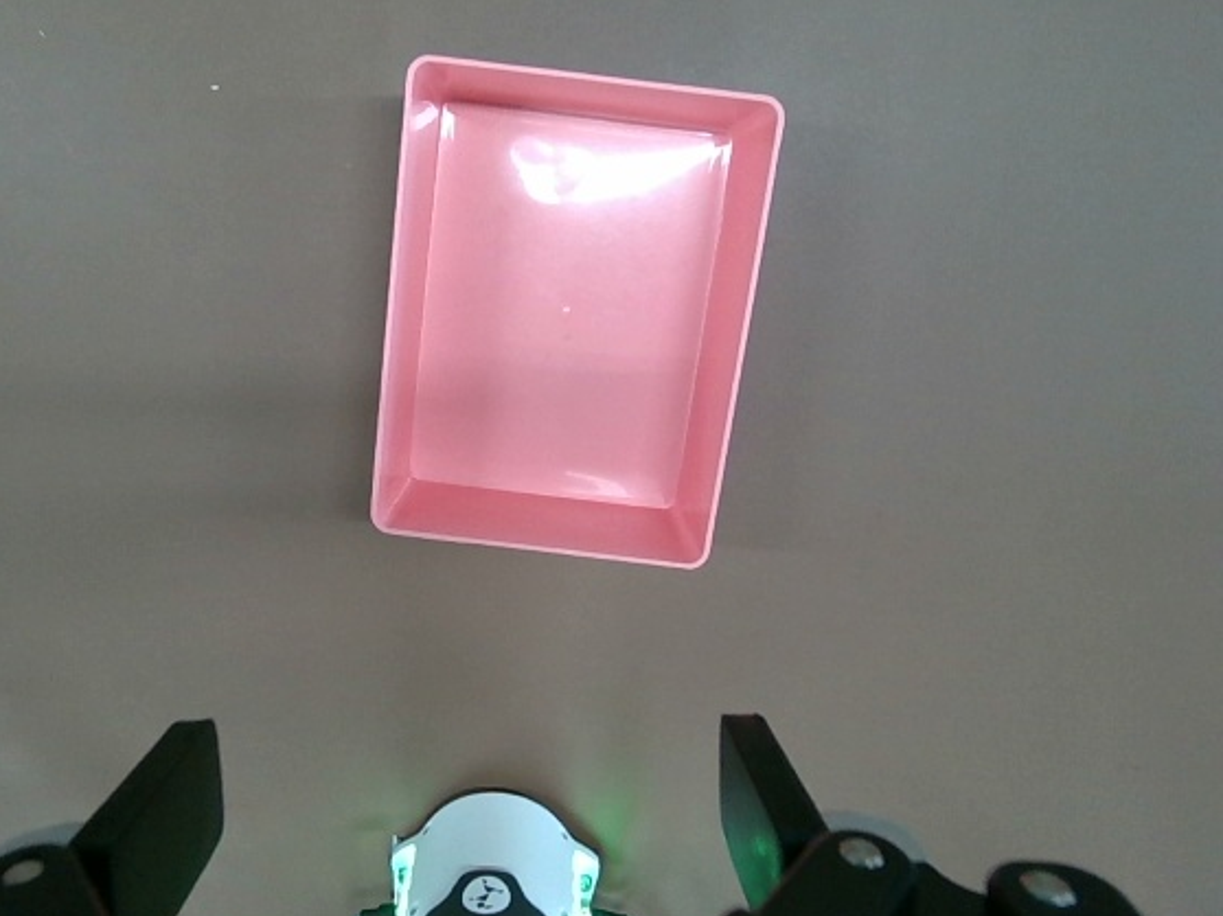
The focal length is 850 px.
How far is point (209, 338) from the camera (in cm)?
67.4
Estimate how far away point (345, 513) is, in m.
0.704
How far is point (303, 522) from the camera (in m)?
0.707
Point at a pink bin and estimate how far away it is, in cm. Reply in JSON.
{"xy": [581, 211], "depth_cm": 64.5}
